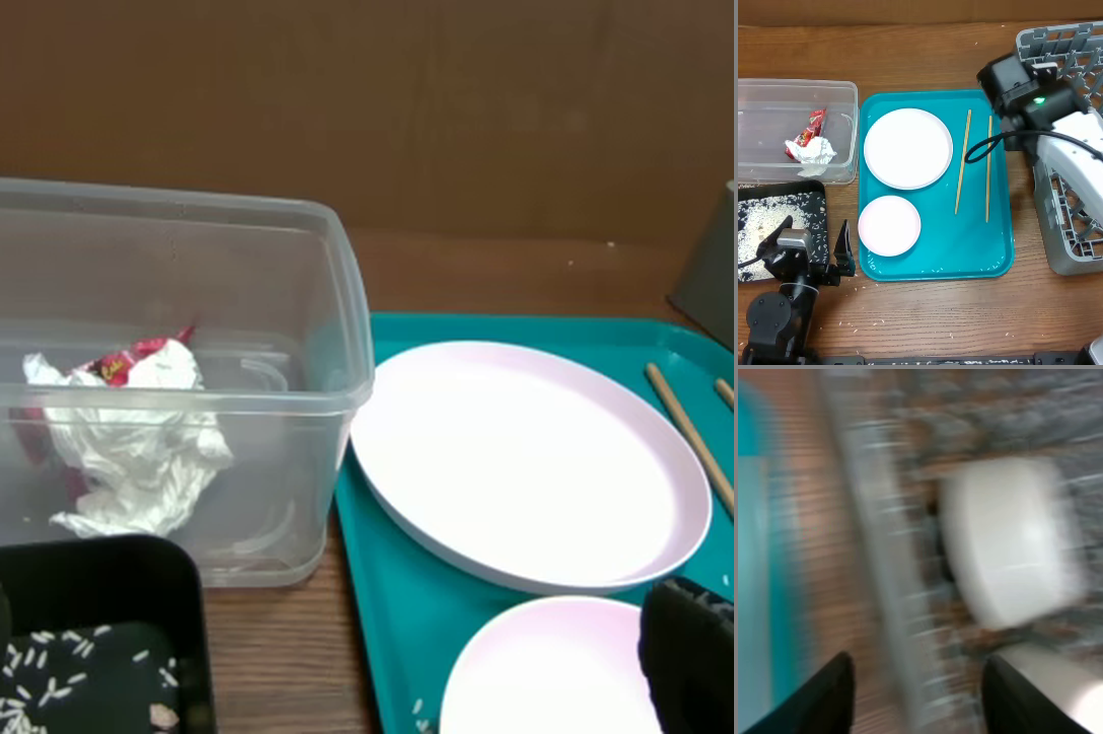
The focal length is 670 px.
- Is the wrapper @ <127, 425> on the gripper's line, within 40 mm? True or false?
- False
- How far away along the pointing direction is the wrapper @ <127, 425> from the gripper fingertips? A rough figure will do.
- Around 124 mm
